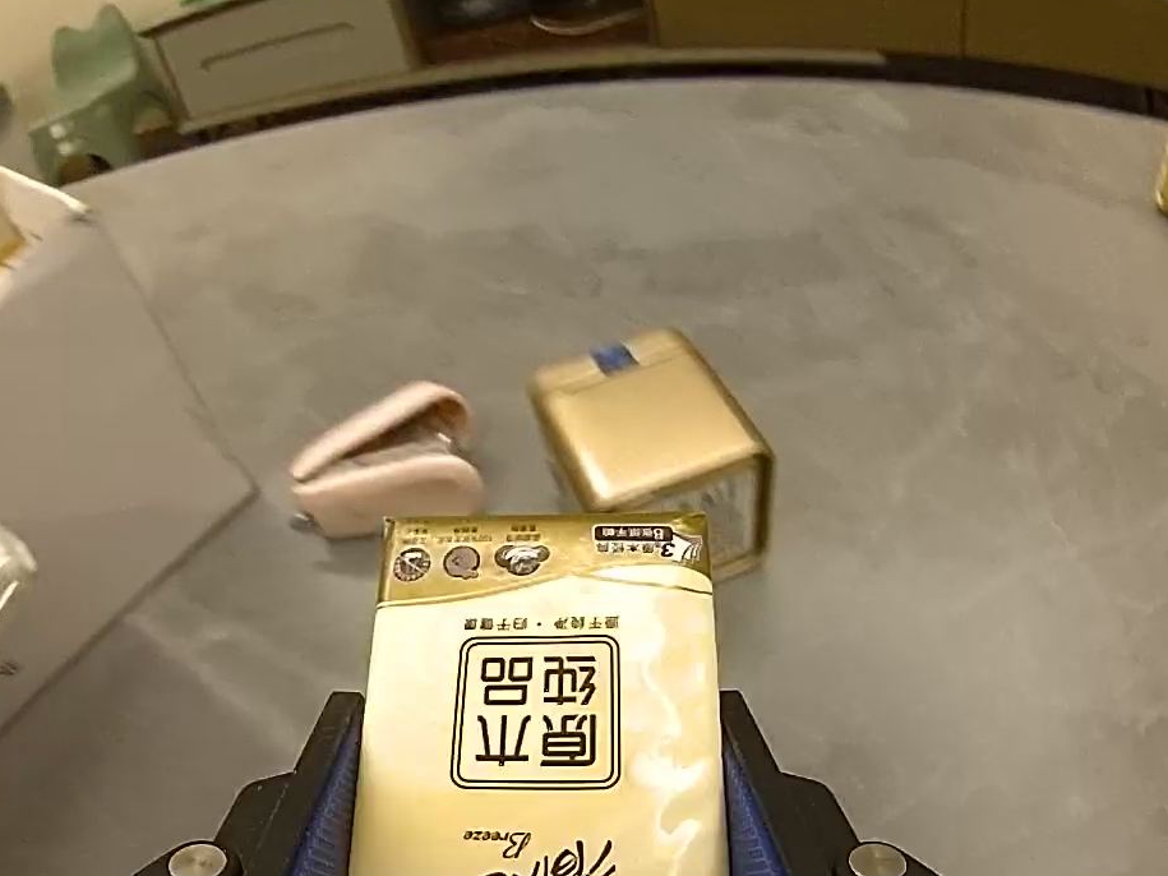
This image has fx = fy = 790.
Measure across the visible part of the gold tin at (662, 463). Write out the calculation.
Physical span ≈ 7.1 cm
Endpoints: (586, 355), (739, 571)
Apparent span = √((739 - 586)² + (571 - 355)²) = 265 px
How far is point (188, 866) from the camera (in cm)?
7.5
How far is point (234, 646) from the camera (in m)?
0.230
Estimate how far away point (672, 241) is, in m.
0.324
